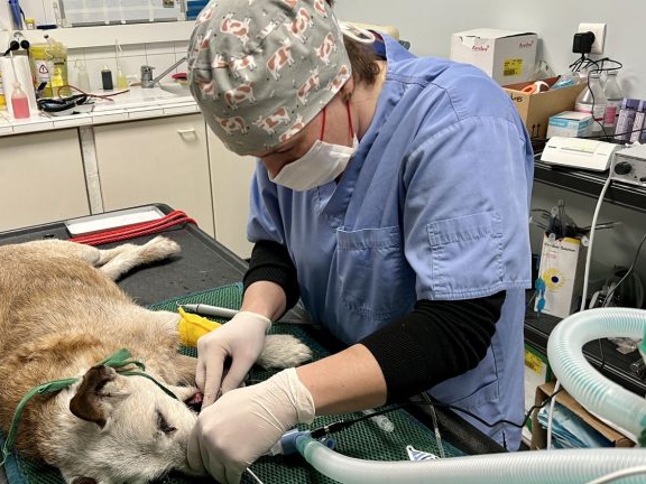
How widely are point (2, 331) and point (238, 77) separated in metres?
0.85

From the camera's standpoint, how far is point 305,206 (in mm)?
1216

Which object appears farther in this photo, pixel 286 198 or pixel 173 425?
pixel 286 198

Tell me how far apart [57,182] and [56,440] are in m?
2.27

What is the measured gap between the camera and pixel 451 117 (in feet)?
3.18

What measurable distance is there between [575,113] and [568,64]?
0.28 metres

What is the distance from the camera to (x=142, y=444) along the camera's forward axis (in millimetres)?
1050

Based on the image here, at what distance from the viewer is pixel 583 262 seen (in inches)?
86.1

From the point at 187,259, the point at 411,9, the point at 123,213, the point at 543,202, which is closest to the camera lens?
the point at 187,259

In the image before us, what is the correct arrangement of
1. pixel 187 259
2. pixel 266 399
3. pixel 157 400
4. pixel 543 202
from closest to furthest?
pixel 266 399 → pixel 157 400 → pixel 187 259 → pixel 543 202

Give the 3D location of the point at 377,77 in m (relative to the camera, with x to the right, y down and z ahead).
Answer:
(0.10, -0.29, 1.10)

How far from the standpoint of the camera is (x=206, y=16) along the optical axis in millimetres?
918

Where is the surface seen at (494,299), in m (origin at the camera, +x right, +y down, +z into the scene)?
(0.26, 0.09, 0.96)

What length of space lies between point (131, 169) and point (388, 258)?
95.6 inches

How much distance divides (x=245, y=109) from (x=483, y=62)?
5.75 ft

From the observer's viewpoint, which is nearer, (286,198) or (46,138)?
(286,198)

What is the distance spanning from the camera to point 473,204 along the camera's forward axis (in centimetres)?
92

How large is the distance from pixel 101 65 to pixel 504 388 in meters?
3.24

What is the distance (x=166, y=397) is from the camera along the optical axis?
1.13m

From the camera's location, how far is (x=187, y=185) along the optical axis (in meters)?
3.39

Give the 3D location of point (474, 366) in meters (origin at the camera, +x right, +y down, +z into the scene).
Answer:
(0.24, 0.20, 1.00)

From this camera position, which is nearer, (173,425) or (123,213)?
(173,425)

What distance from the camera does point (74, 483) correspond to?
991 mm
